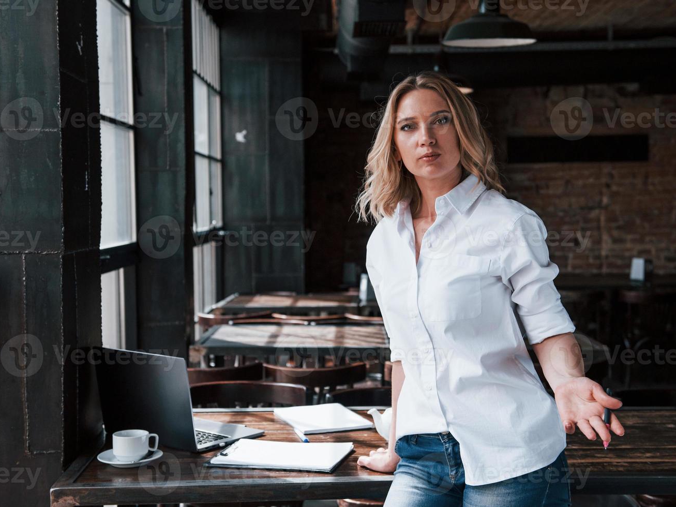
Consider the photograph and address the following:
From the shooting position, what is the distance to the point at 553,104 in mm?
8895

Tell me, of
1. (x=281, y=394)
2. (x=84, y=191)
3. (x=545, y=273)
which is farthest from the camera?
(x=281, y=394)

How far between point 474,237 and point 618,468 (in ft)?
2.68

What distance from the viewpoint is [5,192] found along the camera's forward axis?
6.58ft

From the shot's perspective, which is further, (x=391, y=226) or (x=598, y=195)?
(x=598, y=195)

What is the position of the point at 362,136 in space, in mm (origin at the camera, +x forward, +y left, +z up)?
(9034, -302, 1455)

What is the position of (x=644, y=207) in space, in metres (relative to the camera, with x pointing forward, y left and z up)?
(8.90, -3.74, 0.56)

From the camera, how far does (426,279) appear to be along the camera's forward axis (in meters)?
1.59

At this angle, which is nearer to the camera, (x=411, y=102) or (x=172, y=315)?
(x=411, y=102)

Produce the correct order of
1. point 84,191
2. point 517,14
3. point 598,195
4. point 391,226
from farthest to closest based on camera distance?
1. point 598,195
2. point 517,14
3. point 84,191
4. point 391,226

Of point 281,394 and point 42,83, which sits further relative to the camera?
point 281,394

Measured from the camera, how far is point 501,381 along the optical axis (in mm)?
1506

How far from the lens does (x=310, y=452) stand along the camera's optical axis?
199cm

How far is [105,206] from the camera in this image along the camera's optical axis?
12.1 ft

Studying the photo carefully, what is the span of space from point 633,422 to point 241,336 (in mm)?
2449

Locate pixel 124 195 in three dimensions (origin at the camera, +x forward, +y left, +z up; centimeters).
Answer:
(411, 121, 33)

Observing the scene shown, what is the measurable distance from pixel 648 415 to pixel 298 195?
213 inches

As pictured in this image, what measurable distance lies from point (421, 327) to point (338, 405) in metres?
0.97

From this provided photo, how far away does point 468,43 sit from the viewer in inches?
175

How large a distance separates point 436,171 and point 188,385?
891mm

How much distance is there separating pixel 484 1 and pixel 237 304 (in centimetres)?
300

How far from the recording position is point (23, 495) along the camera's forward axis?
81.3 inches

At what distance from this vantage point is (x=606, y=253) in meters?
8.95
